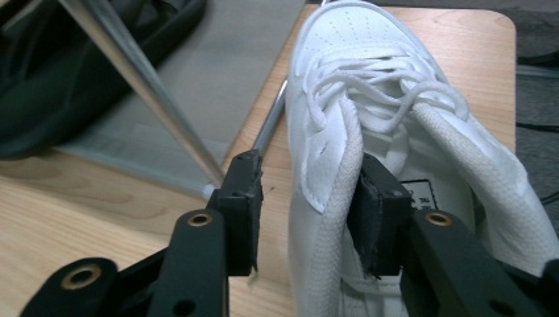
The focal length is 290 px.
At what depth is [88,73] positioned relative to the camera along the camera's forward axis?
0.243 m

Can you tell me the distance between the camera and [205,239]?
6.4cm

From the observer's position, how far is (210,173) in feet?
0.526

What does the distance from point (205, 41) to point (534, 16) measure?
1.339 m

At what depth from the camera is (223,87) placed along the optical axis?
259mm

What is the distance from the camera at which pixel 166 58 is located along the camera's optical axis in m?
0.297

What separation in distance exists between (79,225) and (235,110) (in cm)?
15.0

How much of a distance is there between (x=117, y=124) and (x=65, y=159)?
0.057 metres

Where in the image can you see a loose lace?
[369,99]

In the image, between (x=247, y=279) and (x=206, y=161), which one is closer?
(x=206, y=161)

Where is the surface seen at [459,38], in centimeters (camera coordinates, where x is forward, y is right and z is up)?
(23.8, 15.1, 10.0)

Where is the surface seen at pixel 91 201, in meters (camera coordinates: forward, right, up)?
(0.228, -0.150, -0.035)

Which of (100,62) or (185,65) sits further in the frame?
(185,65)

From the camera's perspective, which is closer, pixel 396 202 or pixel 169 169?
pixel 396 202

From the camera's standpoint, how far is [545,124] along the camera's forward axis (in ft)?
2.776

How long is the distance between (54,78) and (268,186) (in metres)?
0.226

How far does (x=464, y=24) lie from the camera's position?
0.245 meters

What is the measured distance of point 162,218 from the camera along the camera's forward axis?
0.208m
